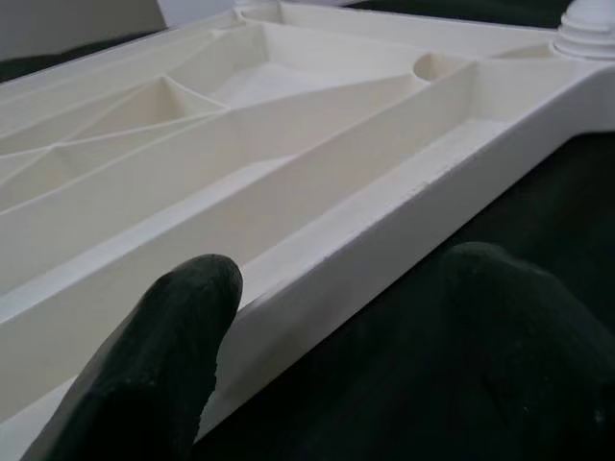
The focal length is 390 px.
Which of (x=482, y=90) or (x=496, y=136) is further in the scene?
(x=482, y=90)

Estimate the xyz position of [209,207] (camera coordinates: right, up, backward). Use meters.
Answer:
(-0.036, 0.007, -0.141)

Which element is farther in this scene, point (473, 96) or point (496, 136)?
point (473, 96)

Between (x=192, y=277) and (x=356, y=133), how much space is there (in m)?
0.108

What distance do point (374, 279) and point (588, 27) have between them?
0.148 m

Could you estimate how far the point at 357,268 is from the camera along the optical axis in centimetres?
12.8

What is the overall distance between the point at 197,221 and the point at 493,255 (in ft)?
0.317

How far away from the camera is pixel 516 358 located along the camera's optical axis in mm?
70

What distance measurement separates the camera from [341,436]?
0.109 m

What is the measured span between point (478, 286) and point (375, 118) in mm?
103

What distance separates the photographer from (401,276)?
14.6 centimetres

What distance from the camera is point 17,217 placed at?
149 mm

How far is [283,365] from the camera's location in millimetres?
124

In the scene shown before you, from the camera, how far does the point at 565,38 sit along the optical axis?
0.177 m

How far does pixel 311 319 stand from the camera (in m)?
0.122

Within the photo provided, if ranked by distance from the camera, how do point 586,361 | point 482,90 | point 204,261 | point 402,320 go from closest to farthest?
point 586,361
point 204,261
point 402,320
point 482,90

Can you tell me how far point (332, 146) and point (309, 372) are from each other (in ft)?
0.282

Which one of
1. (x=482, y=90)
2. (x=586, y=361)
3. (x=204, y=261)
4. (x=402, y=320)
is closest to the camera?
(x=586, y=361)

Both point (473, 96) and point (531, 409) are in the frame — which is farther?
point (473, 96)

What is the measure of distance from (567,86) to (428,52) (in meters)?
0.086

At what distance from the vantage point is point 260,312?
0.106 meters

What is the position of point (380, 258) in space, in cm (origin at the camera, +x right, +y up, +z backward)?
(2.5, -1.1, -13.2)

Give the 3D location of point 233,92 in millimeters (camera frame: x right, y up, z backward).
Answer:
(-54, 98, -285)
